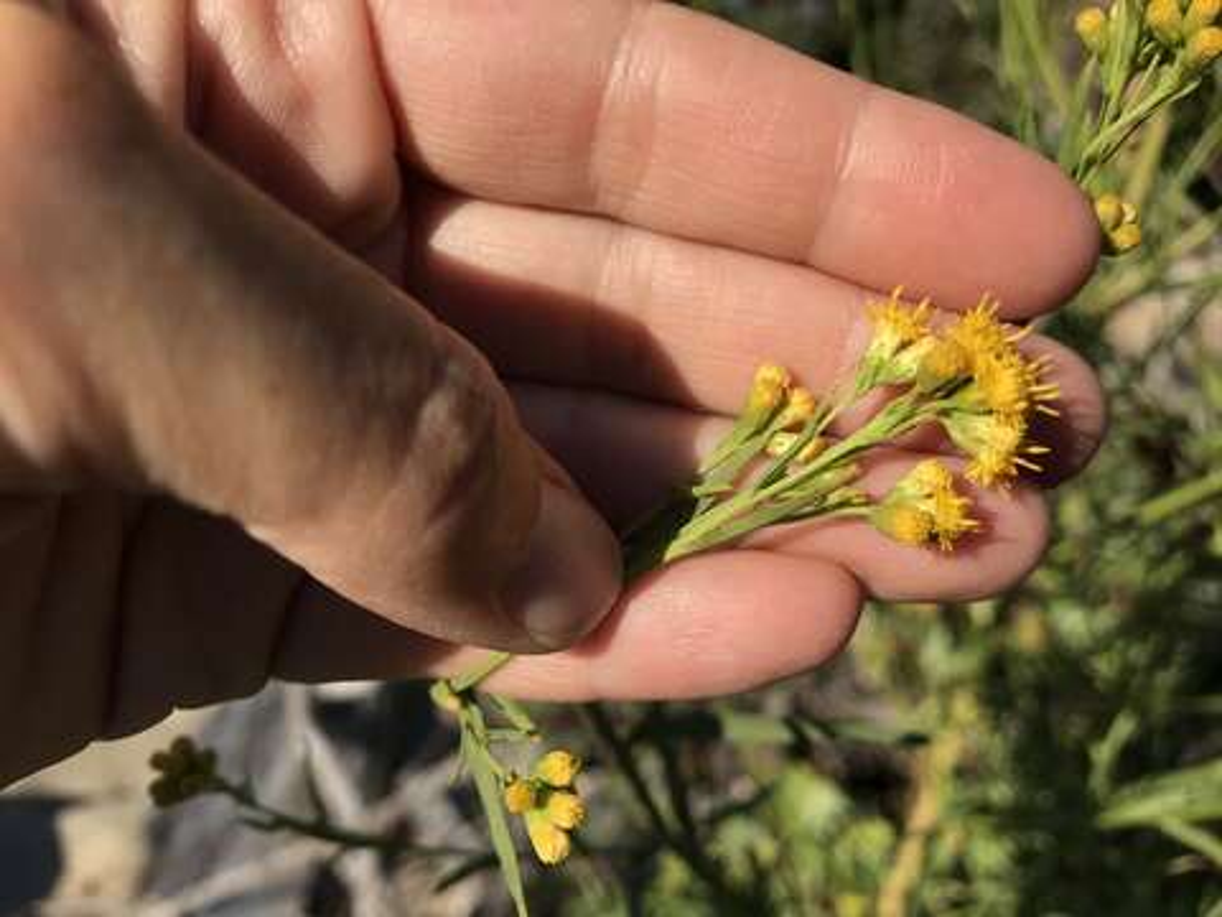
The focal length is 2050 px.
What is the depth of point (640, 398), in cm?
23.8
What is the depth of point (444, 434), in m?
0.181
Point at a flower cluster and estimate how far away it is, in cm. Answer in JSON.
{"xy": [548, 806], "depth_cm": 20.2}
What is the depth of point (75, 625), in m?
0.224
